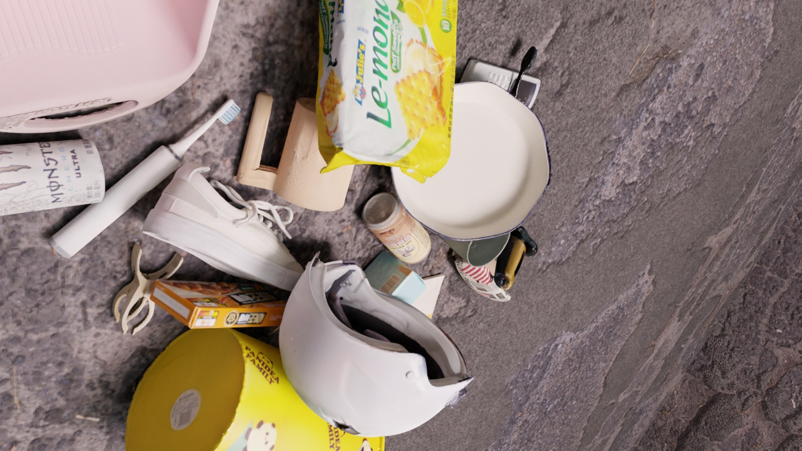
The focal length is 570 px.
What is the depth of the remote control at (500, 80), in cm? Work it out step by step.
Opposite edges: (465, 67), (537, 94)
Real size across the view ≈ 10.9 cm
Apparent size = √((537 - 465)² + (94 - 67)²) = 77 px
Distance from the camera = focal length · real size / apparent size = 570 · 10.9 / 77 = 80.7 cm
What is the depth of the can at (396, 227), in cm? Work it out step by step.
Opposite edges: (369, 198), (425, 258)
Real size across the view ≈ 11.6 cm
Apparent size = √((425 - 369)² + (258 - 198)²) = 82 px
Distance from the camera = focal length · real size / apparent size = 570 · 11.6 / 82 = 80.6 cm
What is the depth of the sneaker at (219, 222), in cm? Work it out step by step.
Opposite edges: (157, 200), (302, 272)
Real size across the view ≈ 18.1 cm
Apparent size = √((302 - 157)² + (272 - 200)²) = 162 px
Distance from the camera = focal length · real size / apparent size = 570 · 18.1 / 162 = 63.7 cm
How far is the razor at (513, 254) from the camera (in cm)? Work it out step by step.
Opposite edges: (529, 234), (494, 281)
Real size across the view ≈ 9.8 cm
Apparent size = √((529 - 494)² + (281 - 234)²) = 59 px
Distance from the camera = focal length · real size / apparent size = 570 · 9.8 / 59 = 94.7 cm
